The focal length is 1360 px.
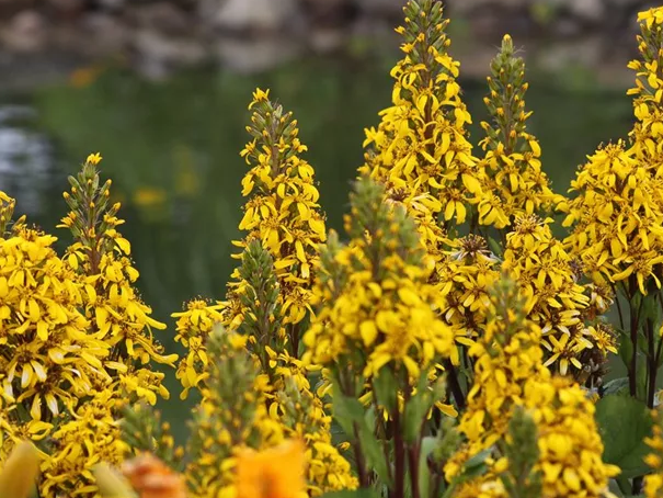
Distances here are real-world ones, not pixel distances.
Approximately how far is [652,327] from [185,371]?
0.81m

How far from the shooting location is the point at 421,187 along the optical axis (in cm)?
225

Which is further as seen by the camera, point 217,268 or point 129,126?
point 129,126

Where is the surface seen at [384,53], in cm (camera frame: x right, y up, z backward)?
(46, 171, -1190)

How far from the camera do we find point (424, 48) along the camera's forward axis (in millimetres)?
2262

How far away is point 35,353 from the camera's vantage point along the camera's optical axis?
6.29 ft

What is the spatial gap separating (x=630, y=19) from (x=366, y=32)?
2.53m

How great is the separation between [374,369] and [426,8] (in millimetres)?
858

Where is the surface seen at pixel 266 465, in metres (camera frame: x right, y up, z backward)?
(-0.06, -0.20, -1.29)

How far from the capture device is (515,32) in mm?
12976

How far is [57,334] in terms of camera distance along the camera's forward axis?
1931 millimetres

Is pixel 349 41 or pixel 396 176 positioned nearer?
pixel 396 176

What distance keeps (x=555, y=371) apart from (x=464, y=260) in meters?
0.22

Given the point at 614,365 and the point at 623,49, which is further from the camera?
the point at 623,49

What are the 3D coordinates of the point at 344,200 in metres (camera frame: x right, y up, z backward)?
(0.06, 0.24, -6.70)

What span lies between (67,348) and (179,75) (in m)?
9.23

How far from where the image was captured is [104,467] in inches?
54.0

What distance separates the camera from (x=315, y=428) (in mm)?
1731

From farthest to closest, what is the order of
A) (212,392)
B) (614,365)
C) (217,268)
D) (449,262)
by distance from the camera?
(217,268) > (614,365) > (449,262) > (212,392)

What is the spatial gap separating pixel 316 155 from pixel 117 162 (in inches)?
45.4

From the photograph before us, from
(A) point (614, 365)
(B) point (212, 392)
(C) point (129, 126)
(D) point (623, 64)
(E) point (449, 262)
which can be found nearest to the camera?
(B) point (212, 392)

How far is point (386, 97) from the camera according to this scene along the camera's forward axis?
9660 mm

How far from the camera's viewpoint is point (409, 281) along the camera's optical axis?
5.18 ft
